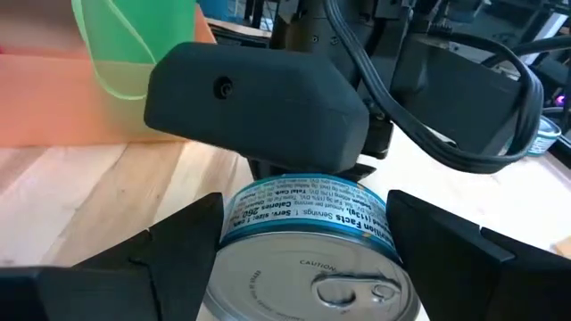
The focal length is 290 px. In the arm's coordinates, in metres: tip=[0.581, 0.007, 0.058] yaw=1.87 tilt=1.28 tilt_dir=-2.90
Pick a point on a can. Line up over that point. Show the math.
Can: at (308, 267)
Going straight down, the gripper lands at: (311, 207)
Offset right in the picture ≈ -0.001 m
Offset up in the picture ≈ -0.020 m
Picture right, in the arm's axes = (cos(yaw), sin(yaw)) = (cos(1.87), sin(1.87)) = (-0.295, 0.956)
Picture up, in the arm's axes = (-sin(yaw), cos(yaw)) = (-0.956, -0.295)
Move = offset right × picture right + offset up × picture up = -0.001 × (-0.295, 0.956) + (-0.020) × (-0.956, -0.295) = (0.019, 0.005) m
Target = tip + move = (0.581, 0.007) + (0.019, 0.005) = (0.600, 0.012) m
Distance to move = √(0.019² + 0.005²) = 0.01965 m
Lined up to begin with (within 0.02 m)? 0.01965 < 0.02, so yes
